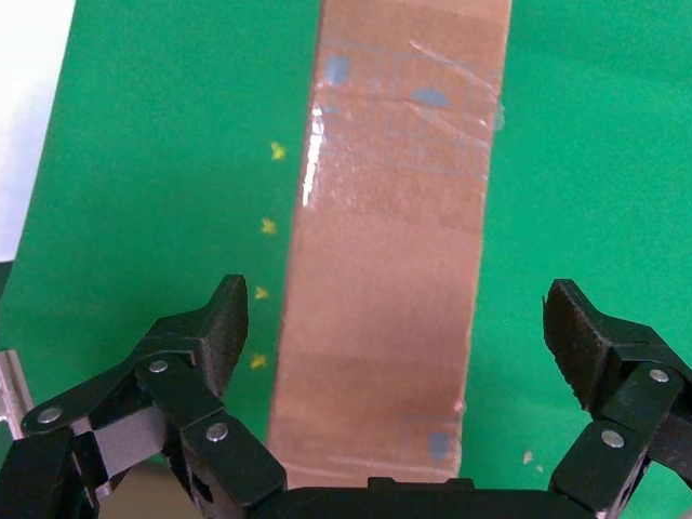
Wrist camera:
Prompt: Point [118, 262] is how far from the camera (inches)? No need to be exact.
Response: roughly 15 inches

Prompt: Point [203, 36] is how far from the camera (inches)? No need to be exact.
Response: roughly 15 inches

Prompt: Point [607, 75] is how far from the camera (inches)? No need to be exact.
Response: roughly 15 inches

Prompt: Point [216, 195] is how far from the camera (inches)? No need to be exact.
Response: roughly 15 inches

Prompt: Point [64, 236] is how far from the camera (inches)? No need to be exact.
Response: roughly 15 inches

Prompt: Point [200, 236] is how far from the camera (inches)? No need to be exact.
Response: roughly 15 inches

